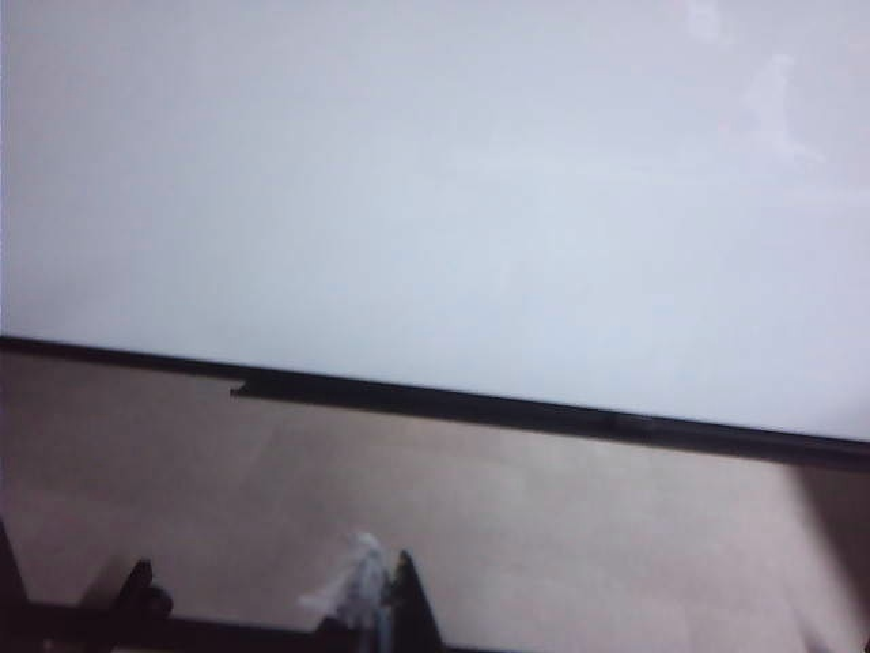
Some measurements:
> What distance along the pointing axis separates the jaws from the whiteboard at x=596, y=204? No need to be exact.
14 in.
> What side-to-side motion aligns the claw with the whiteboard? No need to be exact.
4 in right.
